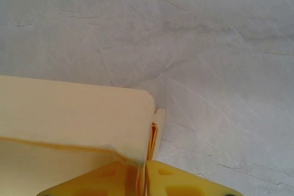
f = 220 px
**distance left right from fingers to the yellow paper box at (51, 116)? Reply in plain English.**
Around 3.7 cm left.

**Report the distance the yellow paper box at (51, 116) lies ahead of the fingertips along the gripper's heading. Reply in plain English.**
Approx. 1.3 cm.

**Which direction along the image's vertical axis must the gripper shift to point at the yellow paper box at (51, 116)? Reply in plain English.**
Nudge it up.

